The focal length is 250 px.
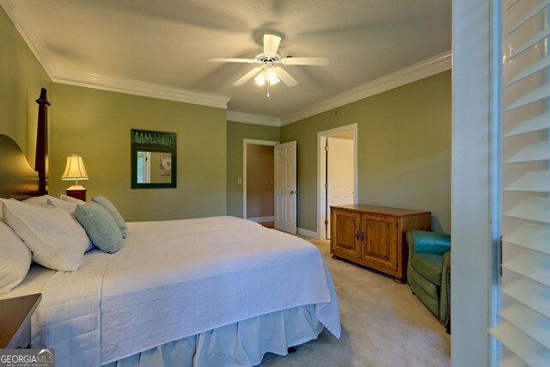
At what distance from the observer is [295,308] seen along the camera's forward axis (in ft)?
5.67

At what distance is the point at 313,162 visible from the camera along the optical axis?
16.4 ft

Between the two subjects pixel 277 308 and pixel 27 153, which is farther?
pixel 27 153

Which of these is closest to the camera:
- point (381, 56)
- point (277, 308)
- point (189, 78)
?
point (277, 308)

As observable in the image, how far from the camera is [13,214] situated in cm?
124

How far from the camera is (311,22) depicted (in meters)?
2.28

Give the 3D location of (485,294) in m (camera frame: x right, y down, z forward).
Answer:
(0.41, 0.22, 0.50)

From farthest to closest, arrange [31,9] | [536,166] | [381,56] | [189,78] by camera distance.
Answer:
[189,78], [381,56], [31,9], [536,166]

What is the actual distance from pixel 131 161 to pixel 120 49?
1.61 metres

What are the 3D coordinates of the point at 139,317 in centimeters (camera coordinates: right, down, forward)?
(-67, 66, 124)

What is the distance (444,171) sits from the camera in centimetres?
297

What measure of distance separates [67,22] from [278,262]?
9.40 feet

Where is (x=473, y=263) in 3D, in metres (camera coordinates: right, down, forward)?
(0.41, 0.16, 0.51)

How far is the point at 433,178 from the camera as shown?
3.09 m

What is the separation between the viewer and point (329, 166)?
4.84 m

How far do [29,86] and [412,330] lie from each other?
13.8 feet

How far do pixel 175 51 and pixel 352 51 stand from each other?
6.50 ft

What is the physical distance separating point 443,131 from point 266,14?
2382mm

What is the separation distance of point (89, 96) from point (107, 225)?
2.76 m

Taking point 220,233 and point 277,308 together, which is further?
point 220,233

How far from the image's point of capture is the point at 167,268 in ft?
4.53

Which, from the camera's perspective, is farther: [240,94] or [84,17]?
[240,94]

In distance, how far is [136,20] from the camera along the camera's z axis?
2275 mm
